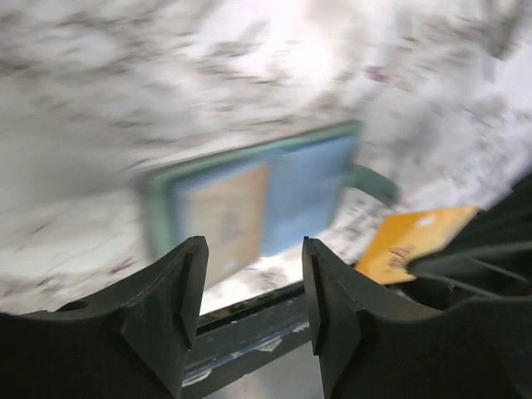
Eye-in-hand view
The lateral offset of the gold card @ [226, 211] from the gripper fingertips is 0.7 inches left.
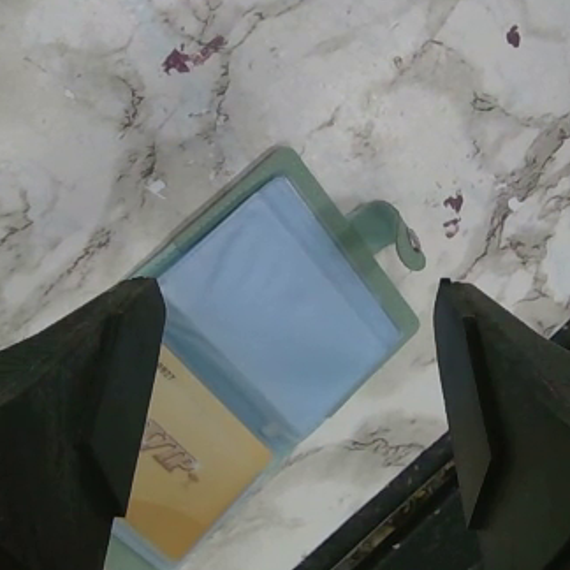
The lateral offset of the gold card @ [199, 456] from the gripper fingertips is 1.7 inches left.
